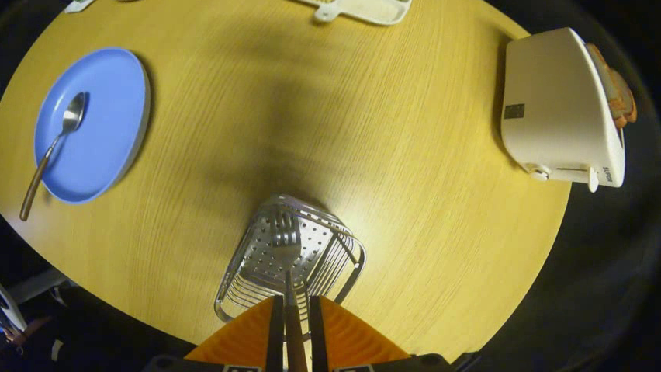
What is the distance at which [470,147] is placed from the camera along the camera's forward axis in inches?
10.82

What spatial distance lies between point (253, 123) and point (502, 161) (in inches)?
12.23

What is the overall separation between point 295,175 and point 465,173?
198 mm

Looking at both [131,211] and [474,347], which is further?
[474,347]

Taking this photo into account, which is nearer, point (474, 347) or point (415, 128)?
point (415, 128)

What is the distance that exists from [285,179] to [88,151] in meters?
0.256

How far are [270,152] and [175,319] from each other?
0.278 metres

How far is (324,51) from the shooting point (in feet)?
0.811

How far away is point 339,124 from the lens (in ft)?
0.834

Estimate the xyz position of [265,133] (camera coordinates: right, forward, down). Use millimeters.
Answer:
(-64, 245, -62)

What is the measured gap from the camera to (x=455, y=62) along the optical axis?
0.875 feet

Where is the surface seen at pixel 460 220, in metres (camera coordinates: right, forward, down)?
(0.159, 0.279, 0.044)

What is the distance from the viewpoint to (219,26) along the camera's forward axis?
8.95 inches

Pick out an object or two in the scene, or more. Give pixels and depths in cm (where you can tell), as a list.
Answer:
- spoon [58,141]
- wire cutlery holder [264,277]
- fork [288,254]
- blue plate [109,145]: 20.8 cm

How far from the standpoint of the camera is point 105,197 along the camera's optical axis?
0.220 meters

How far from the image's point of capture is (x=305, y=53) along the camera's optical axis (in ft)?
0.802

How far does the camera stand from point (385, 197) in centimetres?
26.5
